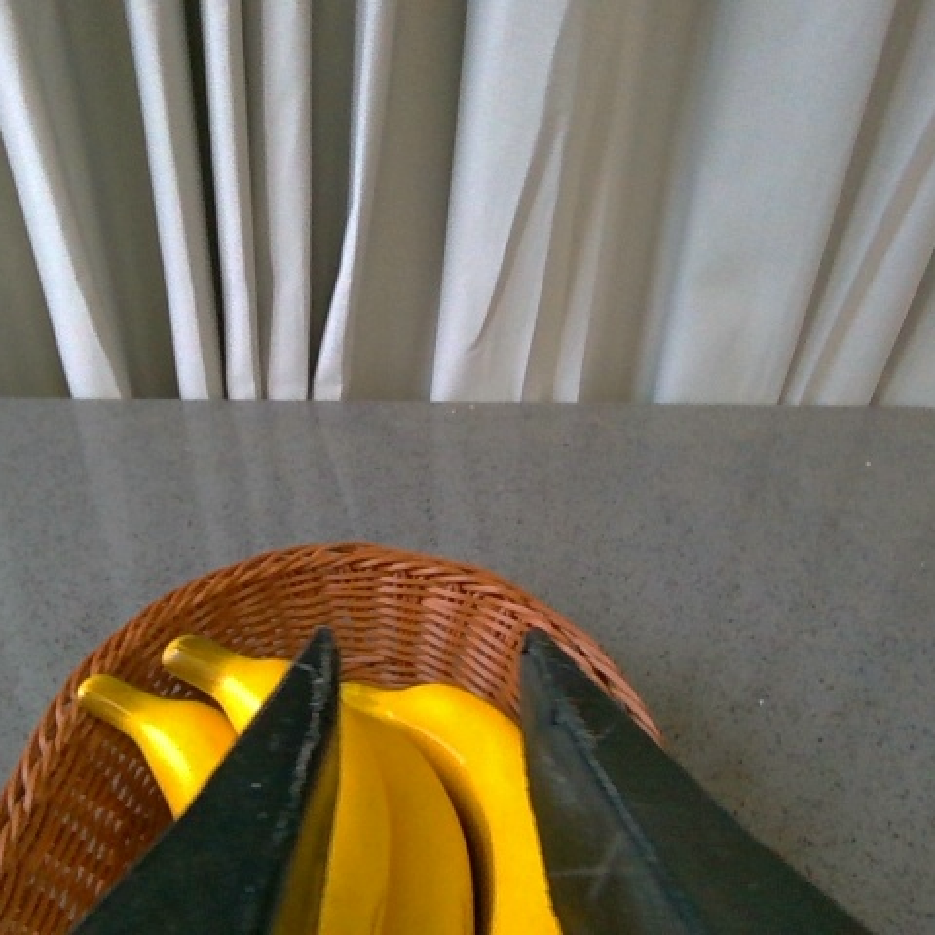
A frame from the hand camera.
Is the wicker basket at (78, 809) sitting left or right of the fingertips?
left
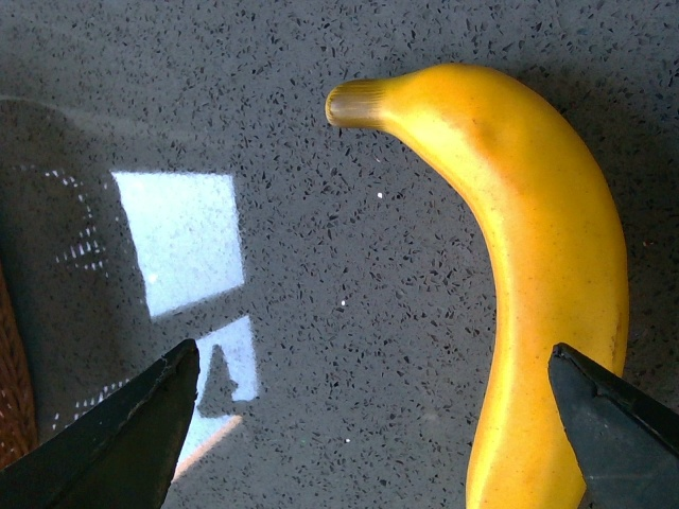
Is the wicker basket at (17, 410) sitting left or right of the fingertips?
left
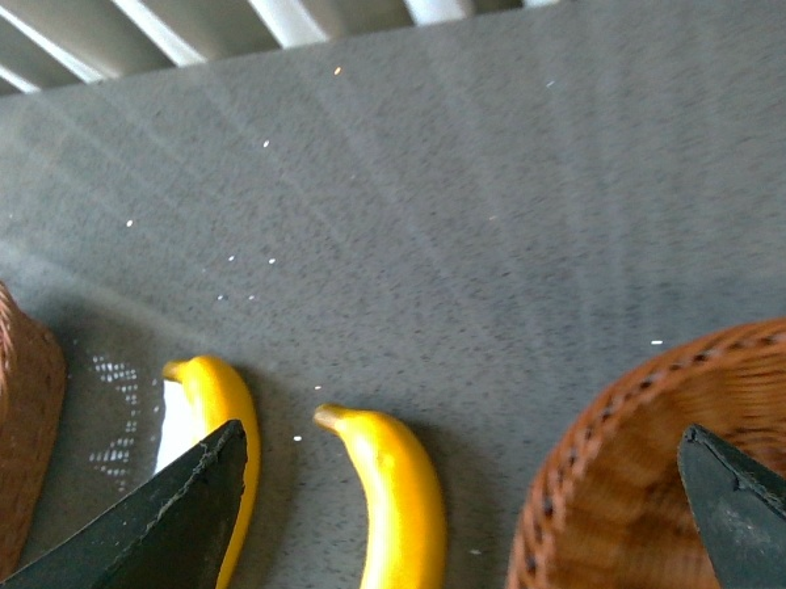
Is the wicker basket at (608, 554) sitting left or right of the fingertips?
right
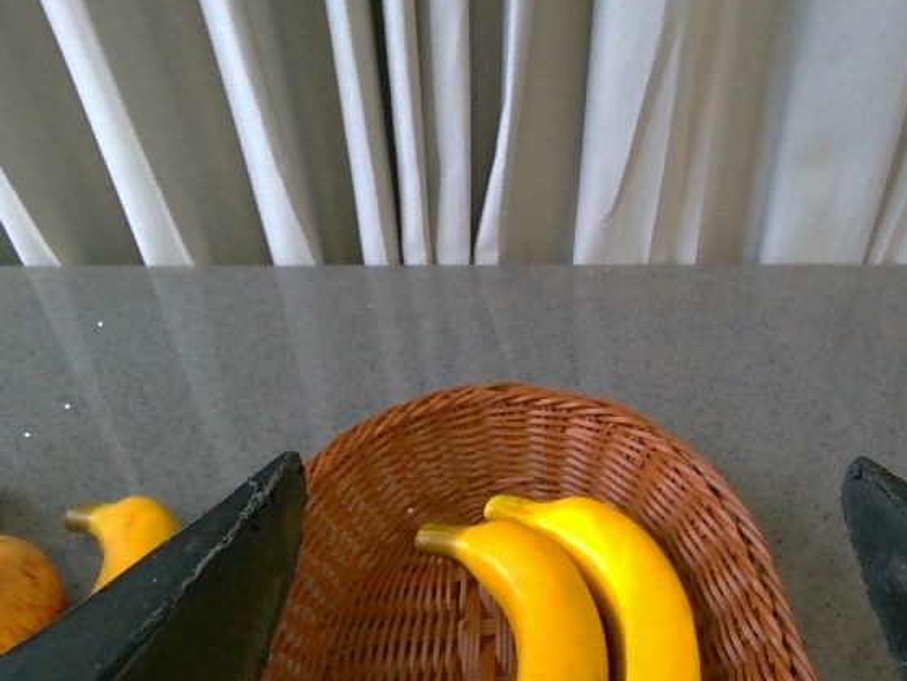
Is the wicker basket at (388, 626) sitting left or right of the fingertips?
left
